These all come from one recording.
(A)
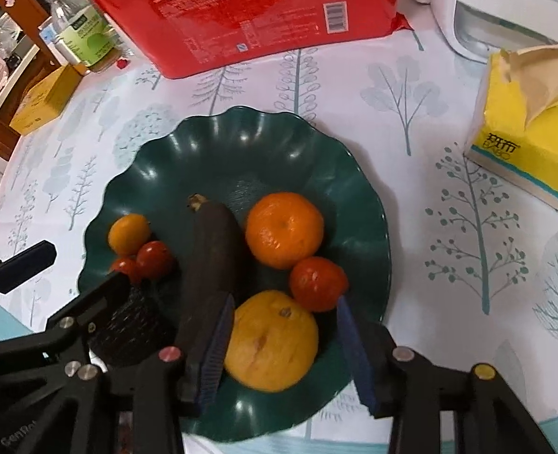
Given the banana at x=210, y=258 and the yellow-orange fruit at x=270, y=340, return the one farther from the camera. The banana
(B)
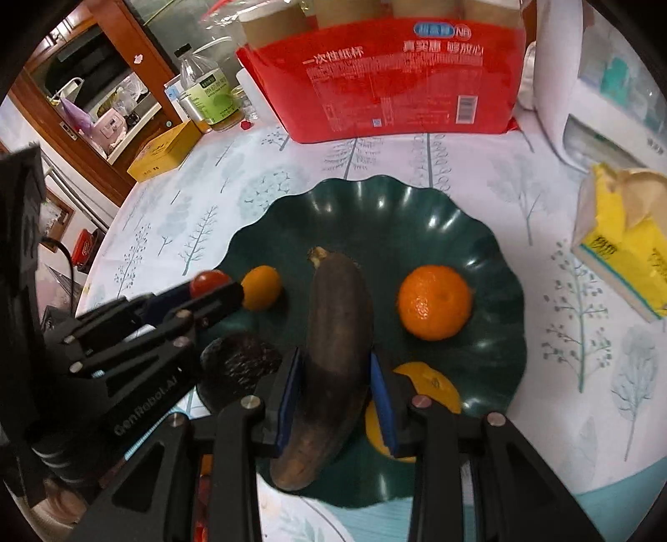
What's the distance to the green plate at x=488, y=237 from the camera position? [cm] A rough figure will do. 15 cm
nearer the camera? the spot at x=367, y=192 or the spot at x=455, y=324 The spot at x=455, y=324
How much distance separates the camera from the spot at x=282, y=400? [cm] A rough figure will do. 8 cm
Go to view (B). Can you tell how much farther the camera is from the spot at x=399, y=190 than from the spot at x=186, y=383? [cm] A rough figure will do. 11 cm
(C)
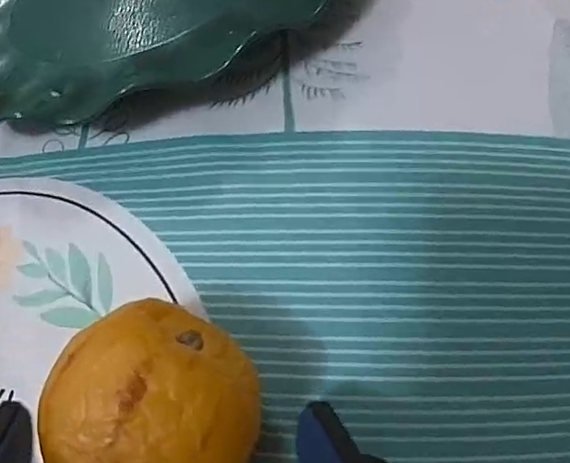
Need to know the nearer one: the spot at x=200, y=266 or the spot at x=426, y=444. The spot at x=426, y=444
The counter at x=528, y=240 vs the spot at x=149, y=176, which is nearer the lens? The counter at x=528, y=240
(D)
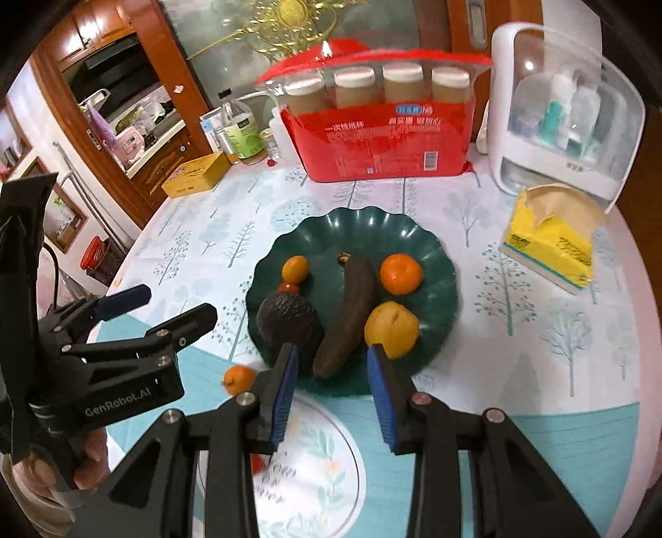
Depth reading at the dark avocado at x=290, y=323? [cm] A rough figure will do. 24 cm
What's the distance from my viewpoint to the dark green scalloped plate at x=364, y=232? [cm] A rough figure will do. 33 cm
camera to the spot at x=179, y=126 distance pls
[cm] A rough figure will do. 115 cm
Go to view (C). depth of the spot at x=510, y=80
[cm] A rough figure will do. 18 cm
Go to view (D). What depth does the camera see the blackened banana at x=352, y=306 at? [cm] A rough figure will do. 24 cm
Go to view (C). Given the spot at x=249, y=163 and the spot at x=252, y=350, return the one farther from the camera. The spot at x=249, y=163
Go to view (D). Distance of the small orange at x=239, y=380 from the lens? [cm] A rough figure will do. 24 cm
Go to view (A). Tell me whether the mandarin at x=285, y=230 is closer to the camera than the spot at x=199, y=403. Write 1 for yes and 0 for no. 0
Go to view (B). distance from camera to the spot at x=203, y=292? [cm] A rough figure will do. 14 cm
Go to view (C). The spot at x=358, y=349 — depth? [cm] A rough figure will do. 14 cm
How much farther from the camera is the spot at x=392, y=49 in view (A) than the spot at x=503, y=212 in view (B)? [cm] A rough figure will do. 6 cm
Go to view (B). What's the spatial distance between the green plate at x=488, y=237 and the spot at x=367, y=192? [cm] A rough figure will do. 10 cm
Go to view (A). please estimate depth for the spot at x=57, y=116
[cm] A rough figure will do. 37 cm
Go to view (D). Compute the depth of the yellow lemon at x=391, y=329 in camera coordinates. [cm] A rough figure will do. 21 cm
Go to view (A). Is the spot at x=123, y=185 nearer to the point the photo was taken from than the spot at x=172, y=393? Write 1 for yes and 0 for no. 0
